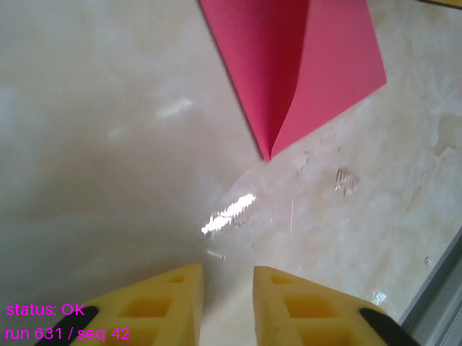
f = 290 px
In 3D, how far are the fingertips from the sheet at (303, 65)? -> 0.093 metres
